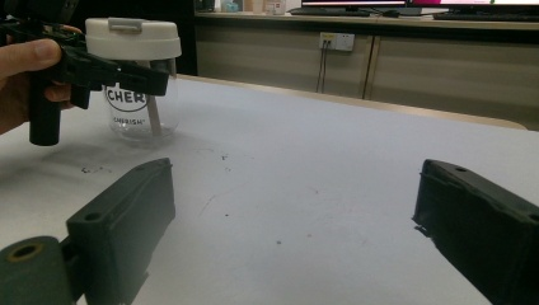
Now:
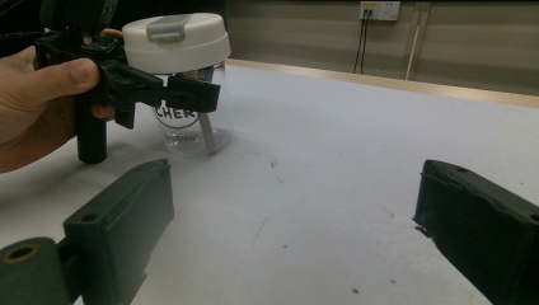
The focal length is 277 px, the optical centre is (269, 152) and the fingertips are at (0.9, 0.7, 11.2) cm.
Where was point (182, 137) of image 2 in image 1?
[130, 121]
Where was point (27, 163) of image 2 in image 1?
out of view
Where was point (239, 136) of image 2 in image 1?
[185, 132]
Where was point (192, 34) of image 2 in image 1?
[148, 31]
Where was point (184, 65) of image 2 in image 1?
[139, 55]
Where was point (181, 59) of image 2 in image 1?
[137, 49]
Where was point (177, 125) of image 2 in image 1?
[127, 108]
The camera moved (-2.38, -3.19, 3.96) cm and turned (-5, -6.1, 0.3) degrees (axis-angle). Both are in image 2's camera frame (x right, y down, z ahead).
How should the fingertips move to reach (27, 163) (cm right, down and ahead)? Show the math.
Same point in image 1: out of view, so can't triangulate
Depth by eye ~ 21.2 cm
Right of the camera ~ -18.7 cm
Down from the camera ~ 0.9 cm
Offset = (right, down, depth) - fingertips = (-18.7, 0.9, 21.2) - (0.9, 0.7, 11.2) = (-19.6, 0.2, 10.0) cm
Between the fingers? no
